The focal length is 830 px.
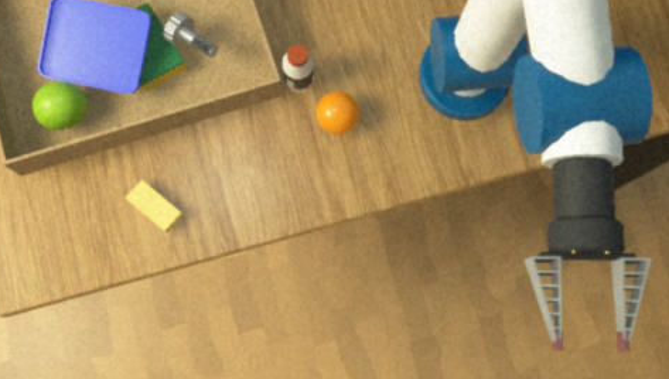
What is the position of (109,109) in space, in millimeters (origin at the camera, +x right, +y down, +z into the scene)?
(-338, -122, 1267)

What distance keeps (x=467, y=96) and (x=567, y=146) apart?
419 millimetres

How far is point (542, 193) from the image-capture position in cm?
213.7

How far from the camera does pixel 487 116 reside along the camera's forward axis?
128.4 cm

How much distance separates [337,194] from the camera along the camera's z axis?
125.4 cm

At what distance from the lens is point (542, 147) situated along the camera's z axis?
0.866 meters

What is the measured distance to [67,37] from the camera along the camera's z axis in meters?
1.228

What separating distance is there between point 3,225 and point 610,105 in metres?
0.868

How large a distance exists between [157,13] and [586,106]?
732mm

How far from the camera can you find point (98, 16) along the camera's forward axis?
122.3 cm

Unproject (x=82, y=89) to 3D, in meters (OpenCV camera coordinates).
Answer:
(-0.380, -0.152, 1.272)

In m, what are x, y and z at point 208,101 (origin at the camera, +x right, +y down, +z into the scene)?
(-0.180, -0.128, 1.199)

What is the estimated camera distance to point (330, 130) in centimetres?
123.6

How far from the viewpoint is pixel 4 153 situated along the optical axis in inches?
46.55

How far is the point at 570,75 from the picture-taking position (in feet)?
2.746
